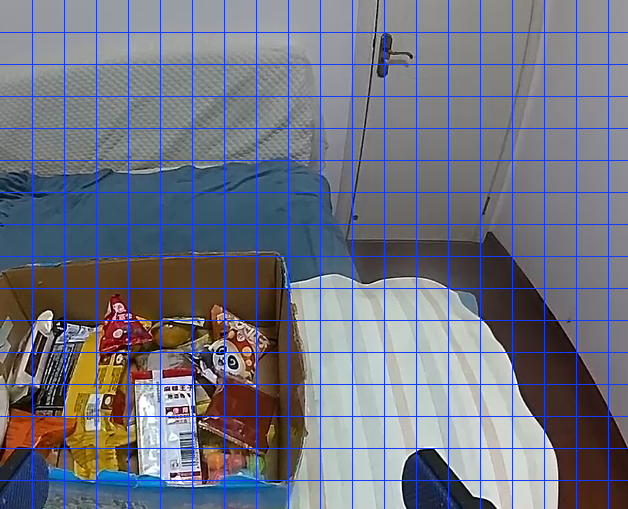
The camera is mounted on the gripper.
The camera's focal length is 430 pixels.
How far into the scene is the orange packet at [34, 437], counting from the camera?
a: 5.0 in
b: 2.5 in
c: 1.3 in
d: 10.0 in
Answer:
d
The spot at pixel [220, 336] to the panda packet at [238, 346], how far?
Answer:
1.1 in
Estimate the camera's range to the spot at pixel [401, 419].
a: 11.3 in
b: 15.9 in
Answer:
b
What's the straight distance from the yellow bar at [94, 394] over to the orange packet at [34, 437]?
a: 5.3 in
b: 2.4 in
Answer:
b
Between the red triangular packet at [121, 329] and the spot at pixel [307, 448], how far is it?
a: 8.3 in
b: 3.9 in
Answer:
a
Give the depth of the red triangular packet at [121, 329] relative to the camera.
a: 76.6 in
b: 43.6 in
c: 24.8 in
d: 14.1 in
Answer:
d
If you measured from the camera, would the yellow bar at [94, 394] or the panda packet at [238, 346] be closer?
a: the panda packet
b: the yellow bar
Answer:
b
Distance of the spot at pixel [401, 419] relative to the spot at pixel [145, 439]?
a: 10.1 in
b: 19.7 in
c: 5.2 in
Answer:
a
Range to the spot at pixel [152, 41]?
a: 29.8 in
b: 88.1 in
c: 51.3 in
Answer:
c
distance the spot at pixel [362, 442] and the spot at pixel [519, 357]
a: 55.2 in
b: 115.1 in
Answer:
a
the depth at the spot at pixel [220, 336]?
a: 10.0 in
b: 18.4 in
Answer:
b
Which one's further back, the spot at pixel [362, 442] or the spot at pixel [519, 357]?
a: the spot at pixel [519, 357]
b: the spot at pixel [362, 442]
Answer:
a
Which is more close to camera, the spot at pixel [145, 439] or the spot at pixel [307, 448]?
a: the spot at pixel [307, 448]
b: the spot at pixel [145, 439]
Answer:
b
